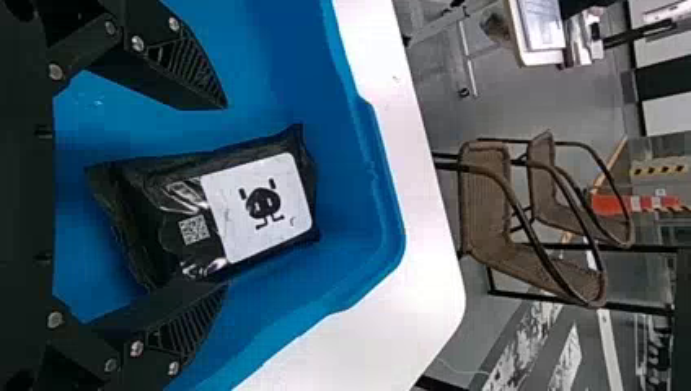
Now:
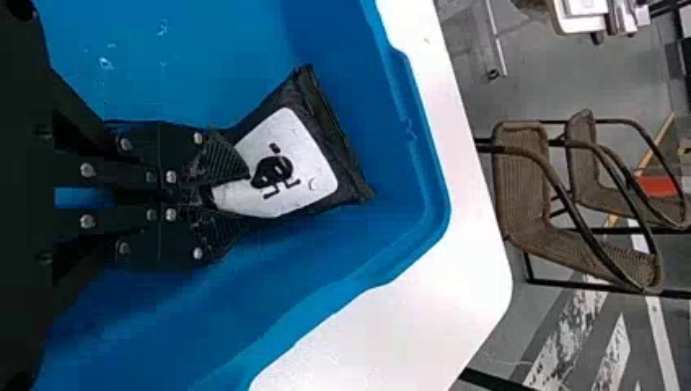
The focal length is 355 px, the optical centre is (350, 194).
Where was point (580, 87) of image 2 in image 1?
[544, 108]
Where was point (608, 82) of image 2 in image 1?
[570, 105]
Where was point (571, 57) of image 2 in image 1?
[536, 80]
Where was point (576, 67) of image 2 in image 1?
[541, 89]
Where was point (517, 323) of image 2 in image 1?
[478, 332]
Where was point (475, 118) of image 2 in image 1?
[445, 134]
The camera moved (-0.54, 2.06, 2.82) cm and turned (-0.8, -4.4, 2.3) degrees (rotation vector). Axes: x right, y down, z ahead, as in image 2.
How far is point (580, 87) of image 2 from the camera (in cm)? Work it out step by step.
Match in image 1: (544, 108)
Lens distortion: small
Without the rotation = (544, 108) rotated by (0.8, 4.4, -2.3) degrees = (578, 90)
Shift in y = 90 - 87 = 3 px, too small to triangulate
Estimated depth ≈ 274.8 cm
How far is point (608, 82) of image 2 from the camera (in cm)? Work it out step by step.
Match in image 1: (570, 105)
Lens distortion: small
Without the rotation = (570, 105) rotated by (0.8, 4.4, -2.3) degrees = (607, 85)
Shift in y = 85 - 82 = 3 px, too small to triangulate
Estimated depth ≈ 320.3 cm
